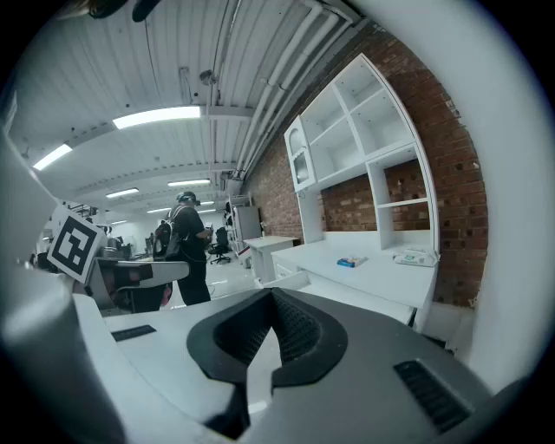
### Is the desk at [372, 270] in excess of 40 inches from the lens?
nope

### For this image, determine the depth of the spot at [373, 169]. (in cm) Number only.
60.5

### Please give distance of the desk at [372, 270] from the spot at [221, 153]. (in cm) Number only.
349.9

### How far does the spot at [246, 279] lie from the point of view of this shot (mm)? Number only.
2378

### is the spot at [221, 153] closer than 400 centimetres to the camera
yep

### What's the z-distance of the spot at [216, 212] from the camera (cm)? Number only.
447.4

